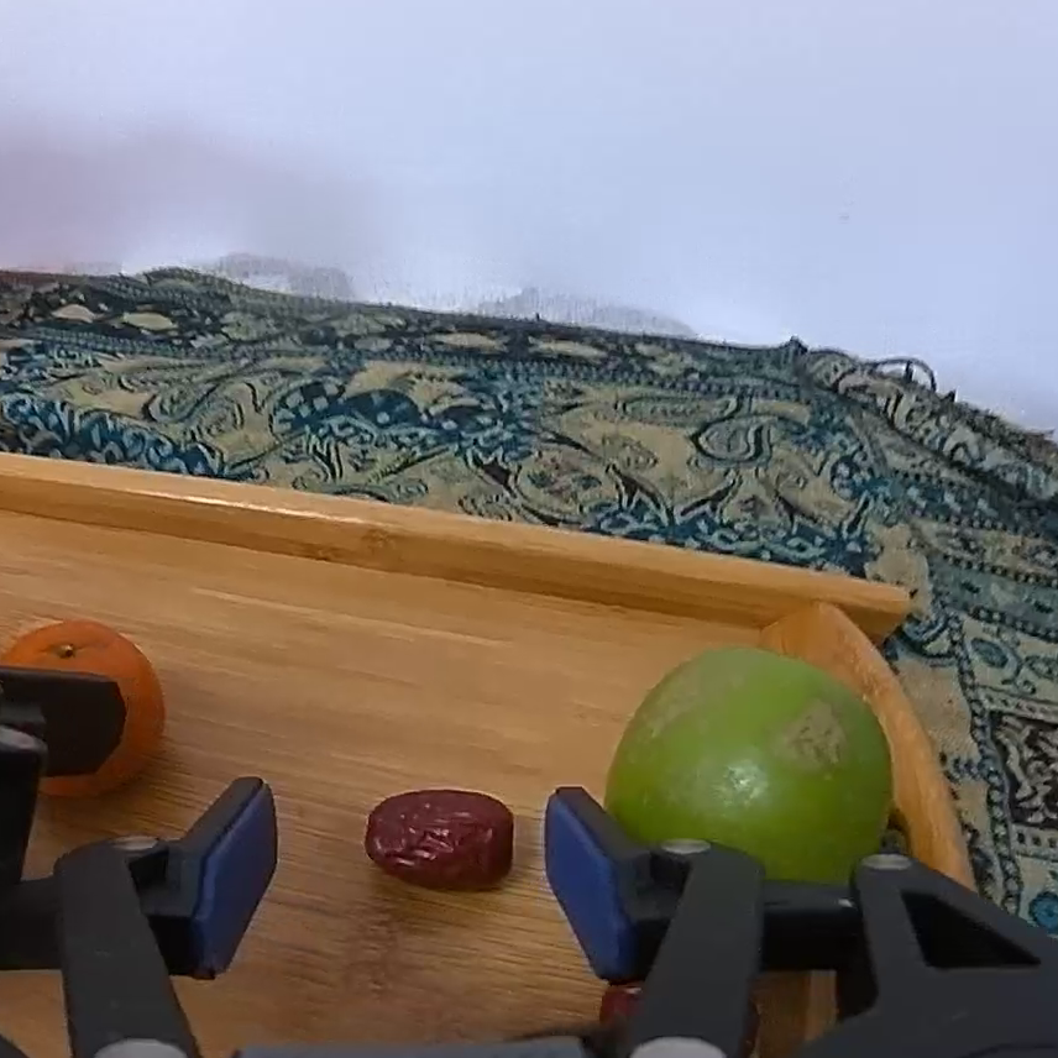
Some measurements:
If I poke the green apple on its right side, will it slide toward the centre of the photo?
Answer: Yes.
When the red date is pulled away from the green apple, which side of the red date goes last, left or right?
Answer: Right.
